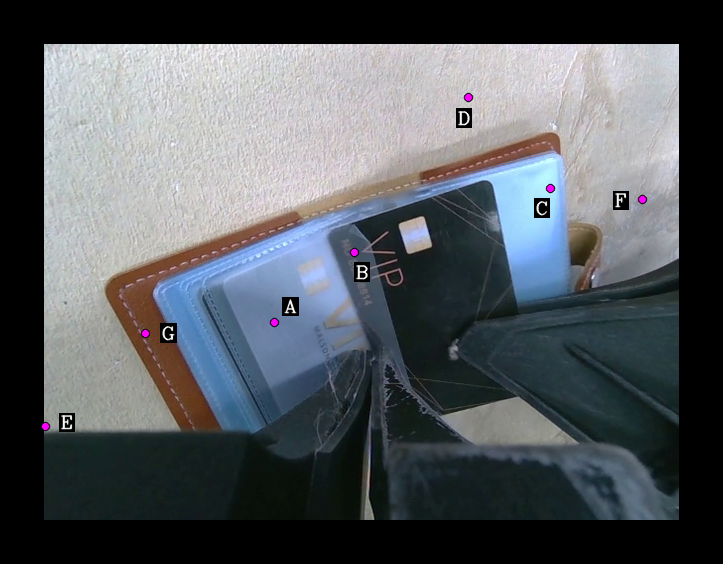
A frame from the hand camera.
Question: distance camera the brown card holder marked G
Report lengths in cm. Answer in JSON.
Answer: {"answer_cm": 12.7}

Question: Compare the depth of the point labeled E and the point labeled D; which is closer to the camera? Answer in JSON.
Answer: {"answer": "point labeled E"}

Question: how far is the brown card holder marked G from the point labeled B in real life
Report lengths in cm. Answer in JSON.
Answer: {"answer_cm": 6.5}

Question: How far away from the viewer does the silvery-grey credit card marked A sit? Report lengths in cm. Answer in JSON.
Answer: {"answer_cm": 13.3}

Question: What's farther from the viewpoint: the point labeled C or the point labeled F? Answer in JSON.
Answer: {"answer": "point labeled F"}

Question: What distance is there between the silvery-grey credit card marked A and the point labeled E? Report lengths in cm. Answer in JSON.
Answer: {"answer_cm": 7.0}

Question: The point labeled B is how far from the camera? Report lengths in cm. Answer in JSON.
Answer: {"answer_cm": 13.6}

